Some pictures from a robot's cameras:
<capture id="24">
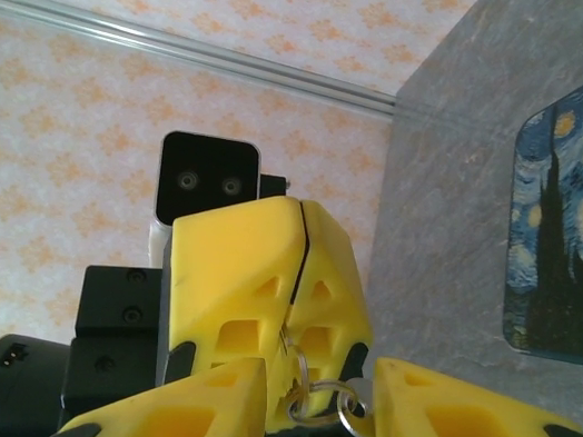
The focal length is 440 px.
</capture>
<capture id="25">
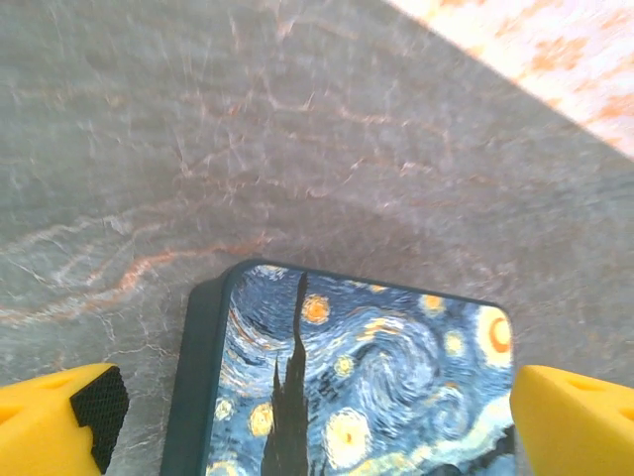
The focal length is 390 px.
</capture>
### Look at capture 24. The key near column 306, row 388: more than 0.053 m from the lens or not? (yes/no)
yes

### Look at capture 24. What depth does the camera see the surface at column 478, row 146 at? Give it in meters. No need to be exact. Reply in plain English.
0.43 m, roughly.

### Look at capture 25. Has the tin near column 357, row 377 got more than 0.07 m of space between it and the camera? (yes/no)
yes

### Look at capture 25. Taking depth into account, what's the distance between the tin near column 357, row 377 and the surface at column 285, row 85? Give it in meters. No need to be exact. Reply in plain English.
0.20 m

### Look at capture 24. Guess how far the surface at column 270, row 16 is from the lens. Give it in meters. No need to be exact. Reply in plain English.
It's about 0.67 m away.

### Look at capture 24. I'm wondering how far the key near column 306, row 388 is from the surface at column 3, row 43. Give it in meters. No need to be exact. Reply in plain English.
roughly 0.88 m

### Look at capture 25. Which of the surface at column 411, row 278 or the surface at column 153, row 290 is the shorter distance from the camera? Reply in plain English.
the surface at column 153, row 290

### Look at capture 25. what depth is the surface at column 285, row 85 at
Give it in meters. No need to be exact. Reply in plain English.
I'd say 0.27 m.

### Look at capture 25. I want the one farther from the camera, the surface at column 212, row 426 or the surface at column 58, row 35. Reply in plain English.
My answer is the surface at column 58, row 35.

